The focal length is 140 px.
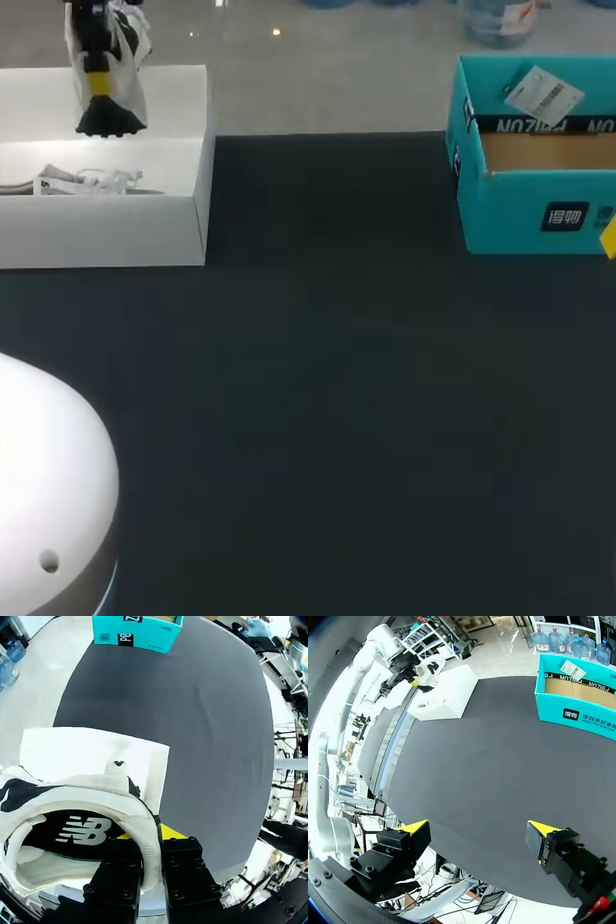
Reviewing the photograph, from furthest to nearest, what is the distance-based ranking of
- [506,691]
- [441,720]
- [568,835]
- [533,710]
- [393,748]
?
[393,748], [441,720], [506,691], [533,710], [568,835]

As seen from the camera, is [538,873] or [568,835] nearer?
[568,835]

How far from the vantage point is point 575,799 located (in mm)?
311

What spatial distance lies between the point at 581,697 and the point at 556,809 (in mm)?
492

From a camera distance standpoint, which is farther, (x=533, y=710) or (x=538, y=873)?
(x=533, y=710)

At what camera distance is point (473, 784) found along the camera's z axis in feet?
1.757

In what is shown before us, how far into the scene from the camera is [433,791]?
649 millimetres

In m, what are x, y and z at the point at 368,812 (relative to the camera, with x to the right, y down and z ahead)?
(-1.653, 0.709, 1.851)

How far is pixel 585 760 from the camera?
314 millimetres

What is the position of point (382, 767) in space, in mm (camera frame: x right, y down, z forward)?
(-797, -34, 1184)

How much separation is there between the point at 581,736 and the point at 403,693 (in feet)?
5.500

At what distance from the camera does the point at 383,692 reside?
2.701m

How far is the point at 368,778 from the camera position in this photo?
53.25 inches

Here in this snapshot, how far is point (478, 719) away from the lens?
0.608 meters

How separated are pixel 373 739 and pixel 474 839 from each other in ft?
6.083

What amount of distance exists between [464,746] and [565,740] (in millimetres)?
427

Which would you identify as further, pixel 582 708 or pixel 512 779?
pixel 512 779

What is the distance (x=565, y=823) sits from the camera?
0.311 m

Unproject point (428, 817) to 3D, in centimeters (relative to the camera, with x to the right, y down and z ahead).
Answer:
(-16.8, 23.4, 62.7)

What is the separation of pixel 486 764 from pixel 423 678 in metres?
0.495

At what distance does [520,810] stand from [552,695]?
0.390 metres

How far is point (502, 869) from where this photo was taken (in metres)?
0.379

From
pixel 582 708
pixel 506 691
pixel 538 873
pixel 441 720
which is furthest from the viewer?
pixel 441 720
